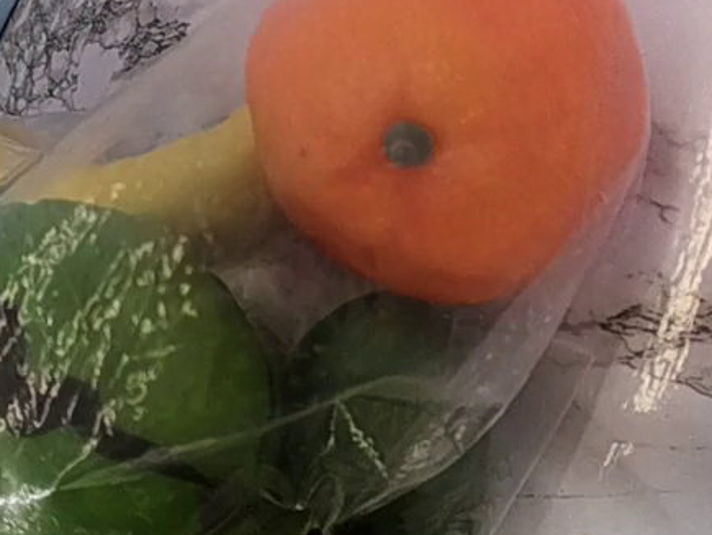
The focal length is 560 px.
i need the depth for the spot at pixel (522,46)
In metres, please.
0.090m
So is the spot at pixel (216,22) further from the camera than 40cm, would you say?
no
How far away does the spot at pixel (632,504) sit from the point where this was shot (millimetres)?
112mm
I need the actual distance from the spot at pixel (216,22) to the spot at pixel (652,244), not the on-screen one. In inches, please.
7.3in
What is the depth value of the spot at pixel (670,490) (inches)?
4.2in
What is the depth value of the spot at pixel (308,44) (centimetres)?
10.3cm
